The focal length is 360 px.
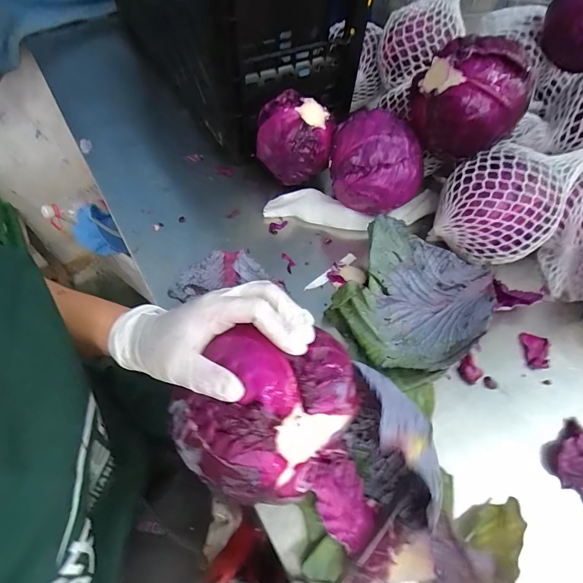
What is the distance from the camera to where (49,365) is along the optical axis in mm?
235

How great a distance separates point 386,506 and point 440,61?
1.497 ft

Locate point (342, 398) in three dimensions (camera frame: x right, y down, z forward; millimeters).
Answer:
(35, 75, 252)

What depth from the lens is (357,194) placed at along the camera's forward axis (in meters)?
0.46

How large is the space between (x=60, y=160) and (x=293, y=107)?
0.93m

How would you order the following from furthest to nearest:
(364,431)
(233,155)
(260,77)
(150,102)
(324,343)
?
(150,102) > (233,155) > (260,77) > (364,431) > (324,343)

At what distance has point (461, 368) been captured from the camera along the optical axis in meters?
0.40

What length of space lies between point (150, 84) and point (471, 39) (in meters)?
0.70

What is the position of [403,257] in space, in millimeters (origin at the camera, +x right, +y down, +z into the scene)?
(137, -42, 440)

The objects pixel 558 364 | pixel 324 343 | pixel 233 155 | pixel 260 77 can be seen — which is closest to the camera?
pixel 324 343

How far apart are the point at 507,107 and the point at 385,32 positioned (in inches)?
13.18

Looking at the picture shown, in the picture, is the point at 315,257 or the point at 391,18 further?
the point at 391,18

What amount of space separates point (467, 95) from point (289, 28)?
0.27m

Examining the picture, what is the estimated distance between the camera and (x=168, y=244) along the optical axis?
0.48m

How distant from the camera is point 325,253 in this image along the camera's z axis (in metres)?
0.49

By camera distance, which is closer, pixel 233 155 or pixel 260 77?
pixel 260 77

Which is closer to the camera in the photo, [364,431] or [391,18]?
[364,431]

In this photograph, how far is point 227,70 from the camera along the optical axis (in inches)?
19.27

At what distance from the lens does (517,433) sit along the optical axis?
14.58 inches

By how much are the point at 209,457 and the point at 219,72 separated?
49.5 centimetres

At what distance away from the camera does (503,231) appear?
1.344 ft

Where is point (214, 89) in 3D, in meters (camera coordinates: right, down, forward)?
(-0.115, -0.303, 0.542)

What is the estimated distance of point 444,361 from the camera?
14.83 inches
